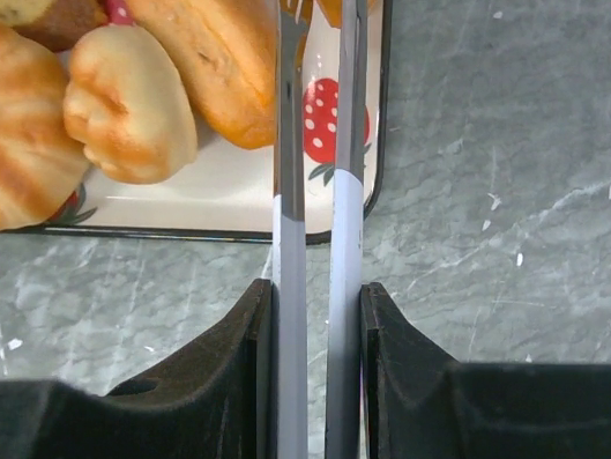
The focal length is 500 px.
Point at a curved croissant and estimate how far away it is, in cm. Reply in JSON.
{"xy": [12, 195], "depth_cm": 26.6}
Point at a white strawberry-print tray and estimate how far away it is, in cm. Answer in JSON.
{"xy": [209, 204], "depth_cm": 31.0}
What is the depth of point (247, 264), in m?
0.32
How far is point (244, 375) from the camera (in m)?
0.09
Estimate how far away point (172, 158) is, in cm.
25.6
